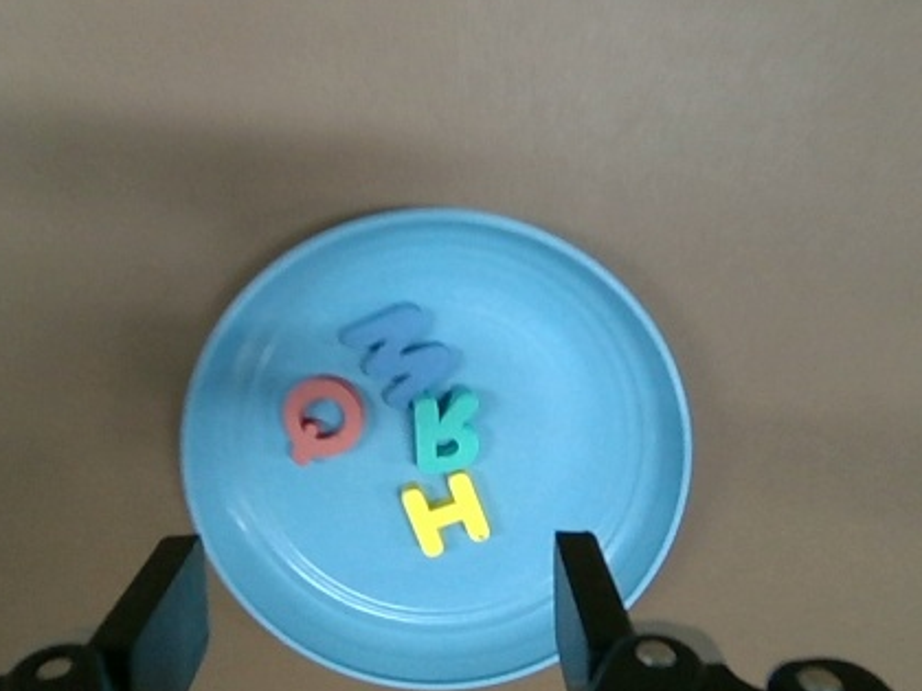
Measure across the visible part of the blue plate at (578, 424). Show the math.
Physical span ≈ 19.7 cm
Opposite edges: (236, 596), (631, 297)
Span in the image = √((631 - 236)² + (596 - 297)²) = 495 px
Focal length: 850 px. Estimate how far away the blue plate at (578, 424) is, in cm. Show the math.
Distance = focal length × physical span / span in the image = 850 × 19.7 / 495 = 33.8 cm
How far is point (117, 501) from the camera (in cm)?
36.0
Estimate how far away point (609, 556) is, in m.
0.347
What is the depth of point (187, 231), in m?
0.341
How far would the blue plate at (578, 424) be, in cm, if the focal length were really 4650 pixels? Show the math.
Distance = focal length × physical span / span in the image = 4650 × 19.7 / 495 = 185.1 cm
